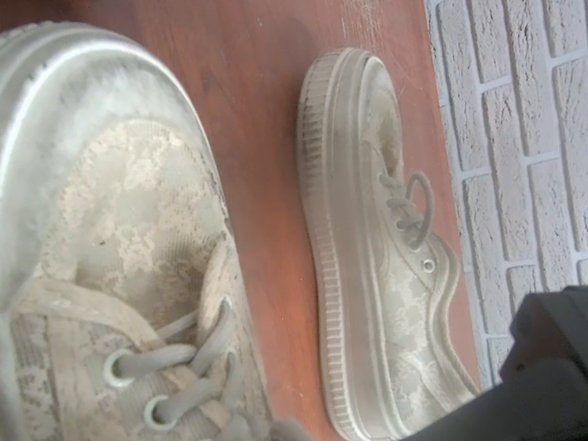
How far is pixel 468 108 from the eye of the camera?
0.70 meters

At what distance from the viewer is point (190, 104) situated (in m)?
0.13

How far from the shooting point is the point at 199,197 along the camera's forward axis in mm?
131

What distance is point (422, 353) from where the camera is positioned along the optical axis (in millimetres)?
252

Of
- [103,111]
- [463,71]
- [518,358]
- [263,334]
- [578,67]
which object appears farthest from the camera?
[463,71]

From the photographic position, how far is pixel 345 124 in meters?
0.26

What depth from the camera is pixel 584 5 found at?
61.7 centimetres

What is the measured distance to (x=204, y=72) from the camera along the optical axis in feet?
0.71

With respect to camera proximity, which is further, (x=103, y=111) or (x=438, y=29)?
(x=438, y=29)

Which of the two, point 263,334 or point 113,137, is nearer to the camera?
point 113,137

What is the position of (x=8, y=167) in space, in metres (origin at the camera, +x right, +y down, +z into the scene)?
(-0.063, -0.011, 0.089)

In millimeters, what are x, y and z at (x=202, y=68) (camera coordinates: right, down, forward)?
(-47, -71, 215)

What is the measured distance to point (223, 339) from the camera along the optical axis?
0.12 m

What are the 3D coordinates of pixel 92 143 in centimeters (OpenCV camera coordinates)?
(-5.1, -1.7, 10.2)

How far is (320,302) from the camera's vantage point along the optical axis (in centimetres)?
26.9

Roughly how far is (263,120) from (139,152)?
146 mm

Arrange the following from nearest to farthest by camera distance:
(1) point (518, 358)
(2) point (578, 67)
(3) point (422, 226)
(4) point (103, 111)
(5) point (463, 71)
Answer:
(4) point (103, 111), (1) point (518, 358), (3) point (422, 226), (2) point (578, 67), (5) point (463, 71)

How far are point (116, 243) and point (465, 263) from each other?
2.270 ft

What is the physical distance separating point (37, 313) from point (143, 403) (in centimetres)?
3.4

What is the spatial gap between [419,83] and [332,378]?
17.38 inches

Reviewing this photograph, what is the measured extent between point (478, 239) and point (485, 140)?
14.8 cm

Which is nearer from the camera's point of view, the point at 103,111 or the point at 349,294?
the point at 103,111

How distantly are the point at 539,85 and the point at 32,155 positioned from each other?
2.334 feet
